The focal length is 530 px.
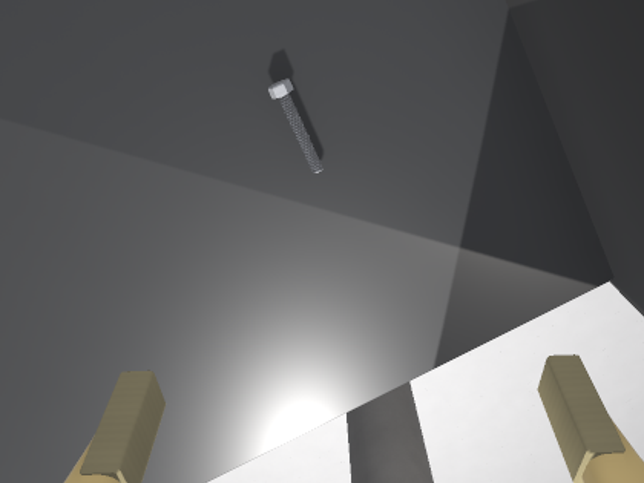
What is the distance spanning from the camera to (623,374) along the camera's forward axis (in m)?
1.513

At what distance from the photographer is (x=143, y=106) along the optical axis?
25.5cm

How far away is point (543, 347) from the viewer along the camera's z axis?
1.463 metres

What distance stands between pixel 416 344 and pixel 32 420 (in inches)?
9.57

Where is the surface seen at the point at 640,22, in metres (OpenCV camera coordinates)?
(0.083, -0.057, 0.137)

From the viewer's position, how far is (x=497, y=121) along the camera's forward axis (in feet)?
0.848

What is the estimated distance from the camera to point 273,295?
29.9cm

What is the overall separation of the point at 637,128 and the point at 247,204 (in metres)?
0.177

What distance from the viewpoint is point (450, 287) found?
11.74 inches

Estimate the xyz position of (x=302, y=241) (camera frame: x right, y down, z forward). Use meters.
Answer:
(-0.010, 0.000, 0.285)

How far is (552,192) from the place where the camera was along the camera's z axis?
0.899 feet

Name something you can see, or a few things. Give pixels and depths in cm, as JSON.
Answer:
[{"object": "bolt", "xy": [296, 121], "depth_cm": 25.1}]

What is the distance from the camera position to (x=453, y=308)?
0.304 metres
